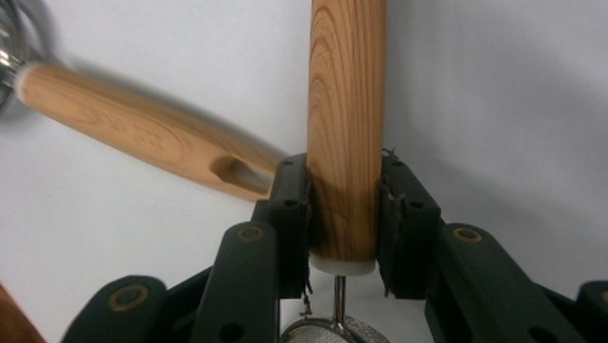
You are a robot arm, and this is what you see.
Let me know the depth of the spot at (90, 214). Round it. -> 16 cm
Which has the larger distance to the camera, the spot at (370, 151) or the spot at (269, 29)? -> the spot at (269, 29)
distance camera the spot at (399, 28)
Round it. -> 11 cm
